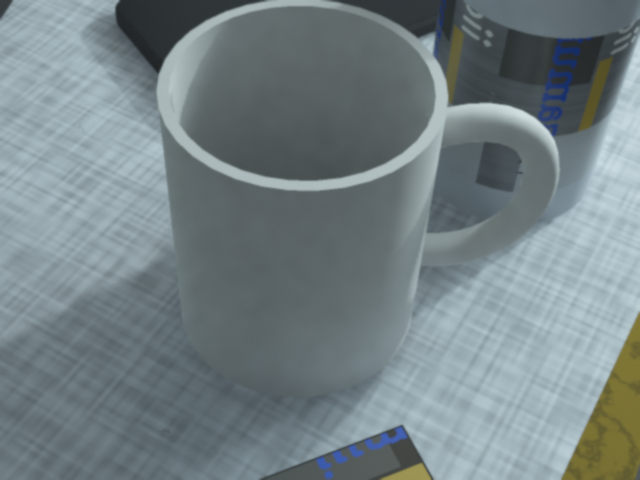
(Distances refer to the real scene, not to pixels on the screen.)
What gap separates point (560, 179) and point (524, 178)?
0.160 ft

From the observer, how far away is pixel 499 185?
12.91 inches

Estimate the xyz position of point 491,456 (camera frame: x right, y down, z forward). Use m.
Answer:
(0.048, 0.060, 0.282)

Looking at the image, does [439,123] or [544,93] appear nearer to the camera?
[439,123]

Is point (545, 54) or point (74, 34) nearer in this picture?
point (545, 54)

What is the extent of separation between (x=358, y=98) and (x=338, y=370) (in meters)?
0.078

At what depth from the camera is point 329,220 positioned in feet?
0.776

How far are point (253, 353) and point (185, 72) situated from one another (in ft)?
0.257

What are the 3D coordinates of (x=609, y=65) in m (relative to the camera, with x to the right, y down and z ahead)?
(0.084, -0.051, 0.296)

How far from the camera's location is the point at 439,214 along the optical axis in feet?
1.122

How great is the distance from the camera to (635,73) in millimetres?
395

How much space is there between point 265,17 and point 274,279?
0.239 feet

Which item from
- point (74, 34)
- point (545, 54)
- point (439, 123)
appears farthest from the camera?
point (74, 34)

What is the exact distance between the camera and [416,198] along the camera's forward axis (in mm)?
251

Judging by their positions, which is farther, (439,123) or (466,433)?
(466,433)

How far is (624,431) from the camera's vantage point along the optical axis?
0.954 ft

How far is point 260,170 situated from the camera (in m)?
0.317

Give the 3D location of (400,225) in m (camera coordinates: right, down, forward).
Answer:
(0.020, -0.004, 0.252)

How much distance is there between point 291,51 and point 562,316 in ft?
0.385

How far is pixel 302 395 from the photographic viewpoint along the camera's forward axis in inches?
11.50

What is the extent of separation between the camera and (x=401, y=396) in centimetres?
29.4

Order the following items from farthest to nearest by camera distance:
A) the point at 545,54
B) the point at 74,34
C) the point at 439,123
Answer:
1. the point at 74,34
2. the point at 545,54
3. the point at 439,123

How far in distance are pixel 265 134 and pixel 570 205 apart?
0.360 feet
